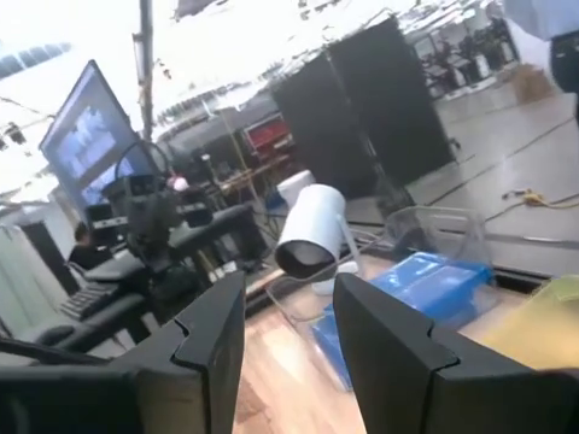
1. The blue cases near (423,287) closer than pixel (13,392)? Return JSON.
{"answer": false}
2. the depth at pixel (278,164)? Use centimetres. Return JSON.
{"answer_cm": 486.9}
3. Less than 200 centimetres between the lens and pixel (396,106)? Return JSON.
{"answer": false}
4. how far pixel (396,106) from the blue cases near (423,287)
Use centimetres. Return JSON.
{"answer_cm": 415.5}
